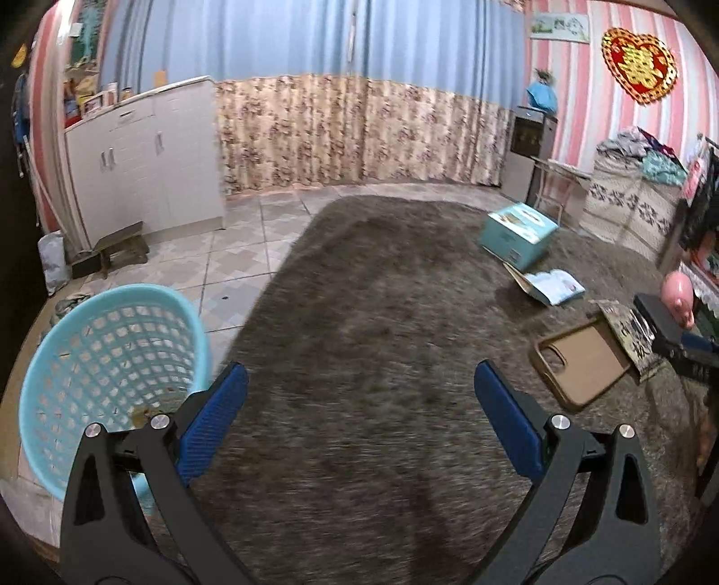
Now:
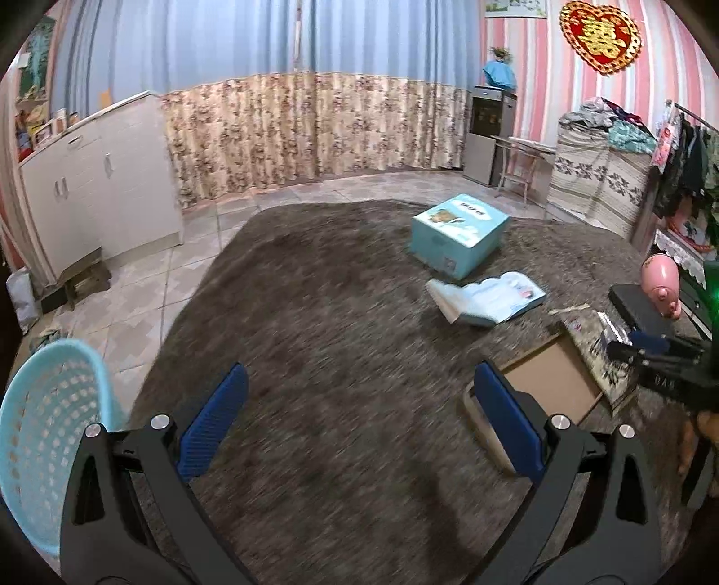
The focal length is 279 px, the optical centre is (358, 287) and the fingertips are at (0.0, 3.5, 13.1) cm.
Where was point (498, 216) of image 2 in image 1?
[550, 224]
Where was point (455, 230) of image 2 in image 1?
[521, 229]
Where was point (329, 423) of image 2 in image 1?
[436, 359]
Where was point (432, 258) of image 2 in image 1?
[498, 251]
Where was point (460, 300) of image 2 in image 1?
[527, 281]
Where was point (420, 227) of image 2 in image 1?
[491, 224]
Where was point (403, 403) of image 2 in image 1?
[492, 350]
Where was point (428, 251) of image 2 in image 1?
[496, 245]
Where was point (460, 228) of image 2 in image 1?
[524, 228]
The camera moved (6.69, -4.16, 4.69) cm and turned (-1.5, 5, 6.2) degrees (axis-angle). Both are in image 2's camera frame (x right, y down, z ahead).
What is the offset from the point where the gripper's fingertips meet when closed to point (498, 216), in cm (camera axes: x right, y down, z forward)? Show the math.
Same point in image 1: (550, 224)
Lens distortion: too large to triangulate
Depth by eye ~ 29.4 cm
Right of the camera ~ 16.6 cm
Down from the camera ~ -8.3 cm
From the fingertips = (right, down, depth) - fingertips = (16.6, -8.3, 29.4) - (0.0, 3.5, 13.1) = (16.6, -11.8, 16.3) cm
Between the fingers? no
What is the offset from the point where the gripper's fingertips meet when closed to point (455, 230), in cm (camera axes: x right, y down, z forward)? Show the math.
Same point in image 1: (521, 229)
Lens distortion: too large to triangulate
Depth by eye ~ 26.6 cm
Right of the camera ~ 9.9 cm
Down from the camera ~ -5.7 cm
From the fingertips = (right, down, depth) - fingertips = (9.9, -5.7, 26.6) - (0.0, 3.5, 13.1) = (9.9, -9.2, 13.5) cm
Between the fingers? no
